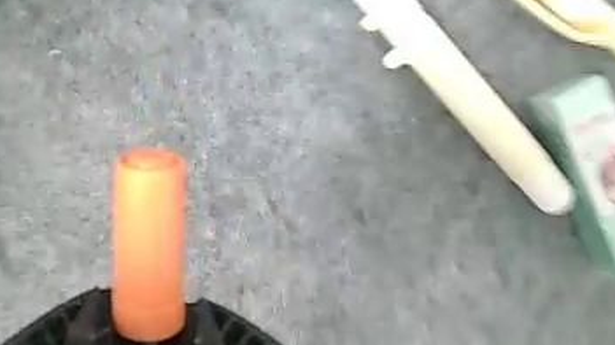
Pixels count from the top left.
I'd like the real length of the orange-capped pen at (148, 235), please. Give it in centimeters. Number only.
3.1
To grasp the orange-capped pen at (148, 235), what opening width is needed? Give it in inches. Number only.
0.5
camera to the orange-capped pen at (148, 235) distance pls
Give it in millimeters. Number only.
120
